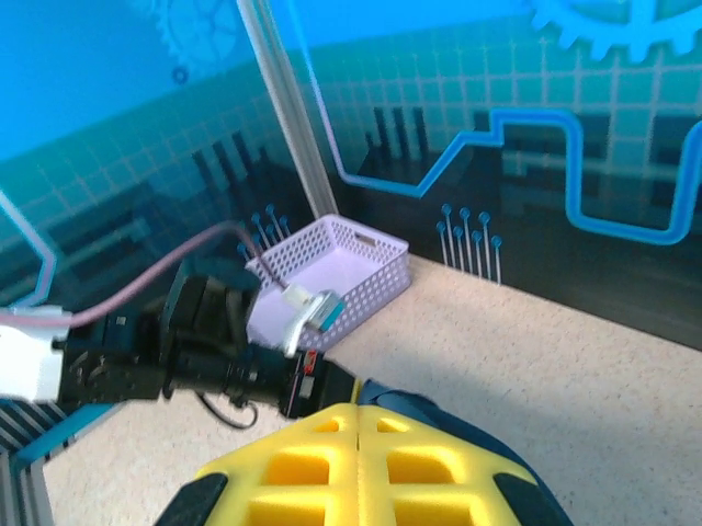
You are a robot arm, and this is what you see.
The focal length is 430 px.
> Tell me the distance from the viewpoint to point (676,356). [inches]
20.6 inches, roughly.
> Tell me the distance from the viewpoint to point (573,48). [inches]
17.6 inches, roughly.
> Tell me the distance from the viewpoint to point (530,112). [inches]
20.5 inches, roughly.
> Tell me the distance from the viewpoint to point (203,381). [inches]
14.9 inches, roughly.
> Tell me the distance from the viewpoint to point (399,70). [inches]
24.9 inches, roughly.
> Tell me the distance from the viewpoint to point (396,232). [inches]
33.8 inches, roughly.
